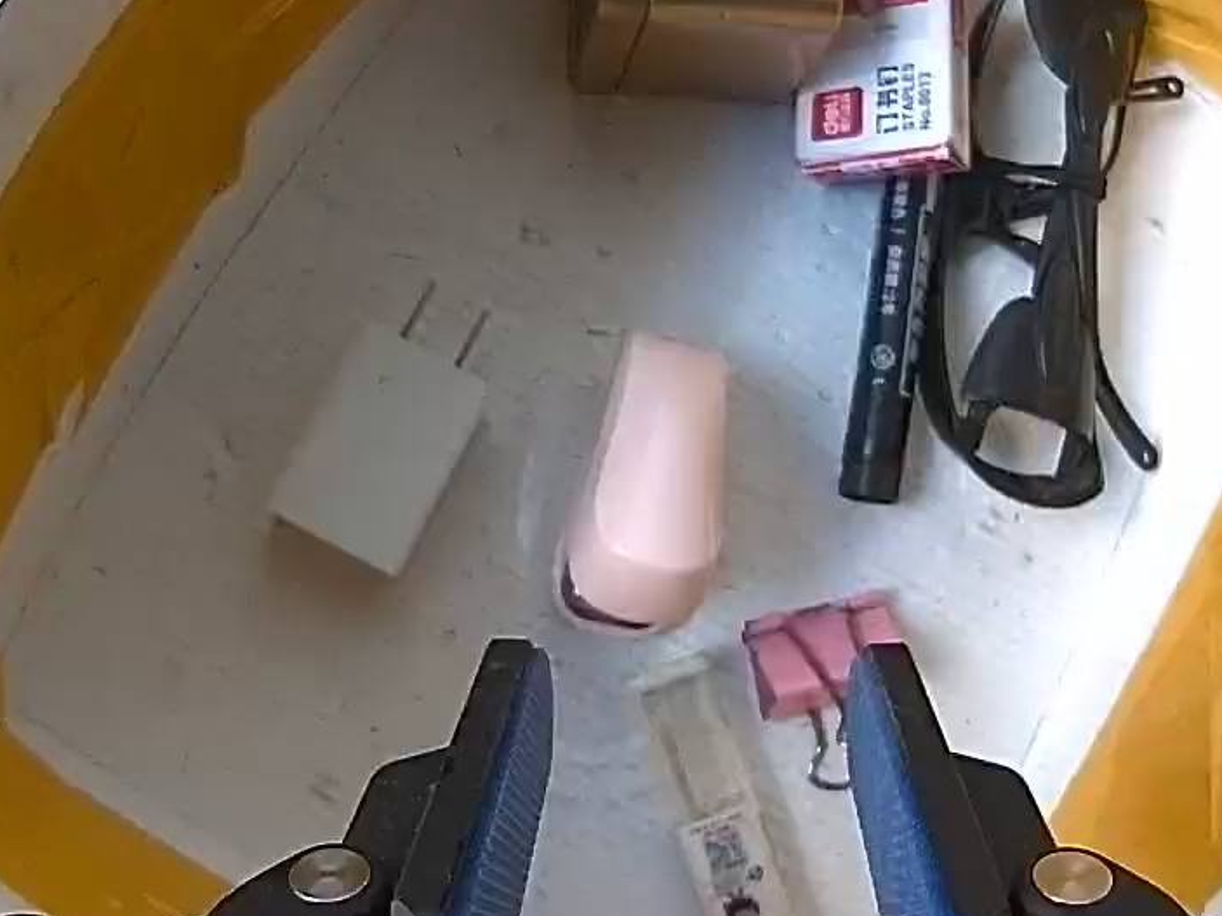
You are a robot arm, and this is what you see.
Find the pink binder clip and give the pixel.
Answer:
<819, 645>
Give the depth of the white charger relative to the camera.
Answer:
19.9 centimetres.
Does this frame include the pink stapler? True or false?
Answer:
True.
